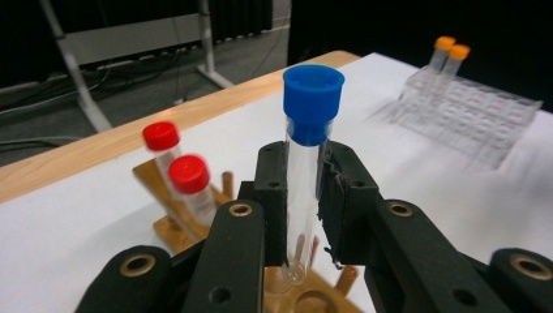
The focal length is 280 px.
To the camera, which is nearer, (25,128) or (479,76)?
(479,76)

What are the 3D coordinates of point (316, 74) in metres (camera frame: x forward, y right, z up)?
(0.070, 0.010, 0.020)

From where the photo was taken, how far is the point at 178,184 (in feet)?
0.48

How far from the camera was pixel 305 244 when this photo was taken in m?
0.10

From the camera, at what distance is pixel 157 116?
18.15 inches

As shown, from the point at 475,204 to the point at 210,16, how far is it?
2340 millimetres

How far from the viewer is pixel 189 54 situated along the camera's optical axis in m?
2.22

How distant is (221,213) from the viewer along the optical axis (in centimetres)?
6.9

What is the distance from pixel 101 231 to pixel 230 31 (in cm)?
243.8

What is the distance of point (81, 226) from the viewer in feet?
0.90

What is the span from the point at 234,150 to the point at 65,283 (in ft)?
0.71

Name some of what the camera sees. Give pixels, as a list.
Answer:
- clear blue-capped tube (307,162)

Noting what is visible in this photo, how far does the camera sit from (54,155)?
376 millimetres

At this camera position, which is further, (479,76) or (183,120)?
(479,76)

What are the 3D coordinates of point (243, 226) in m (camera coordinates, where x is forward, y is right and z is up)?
(0.065, -0.008, -0.016)

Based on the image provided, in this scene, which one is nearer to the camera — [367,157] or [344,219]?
[344,219]

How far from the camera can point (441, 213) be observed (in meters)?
0.31

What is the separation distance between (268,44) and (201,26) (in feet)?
2.90
